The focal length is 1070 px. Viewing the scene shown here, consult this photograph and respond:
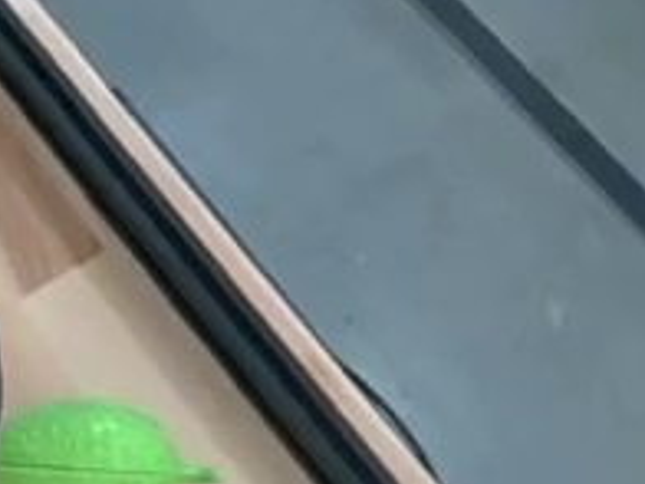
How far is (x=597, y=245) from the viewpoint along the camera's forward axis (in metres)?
1.72

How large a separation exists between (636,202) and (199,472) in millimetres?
1513

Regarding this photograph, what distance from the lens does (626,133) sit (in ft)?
6.10

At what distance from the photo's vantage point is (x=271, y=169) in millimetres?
1571

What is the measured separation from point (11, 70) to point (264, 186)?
42.77 inches

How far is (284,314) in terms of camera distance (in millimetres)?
459

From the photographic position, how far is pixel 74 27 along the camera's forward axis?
5.151ft

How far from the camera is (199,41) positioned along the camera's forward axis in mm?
1639

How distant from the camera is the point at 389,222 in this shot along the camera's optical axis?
5.243 feet

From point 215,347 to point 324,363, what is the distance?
0.149 feet

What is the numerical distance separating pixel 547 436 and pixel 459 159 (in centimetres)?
45.1

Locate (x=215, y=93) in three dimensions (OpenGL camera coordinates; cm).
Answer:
(-16.2, 22.4, -160.5)

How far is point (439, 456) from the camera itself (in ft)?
4.72

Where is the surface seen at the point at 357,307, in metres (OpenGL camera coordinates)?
(0.047, -0.090, -1.509)

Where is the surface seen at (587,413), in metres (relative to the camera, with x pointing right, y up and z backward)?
(0.374, -0.240, -1.553)

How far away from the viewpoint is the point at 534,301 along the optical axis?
1.62m
